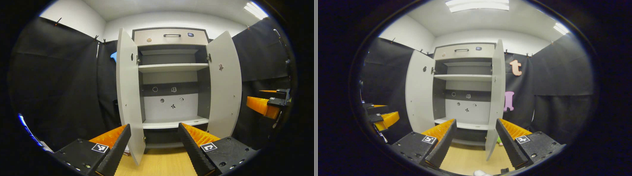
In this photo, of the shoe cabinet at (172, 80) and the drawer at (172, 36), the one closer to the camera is the drawer.
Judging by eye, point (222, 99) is 357 mm from the camera.
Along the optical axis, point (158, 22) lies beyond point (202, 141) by 1151 mm.
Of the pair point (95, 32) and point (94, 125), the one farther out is point (95, 32).
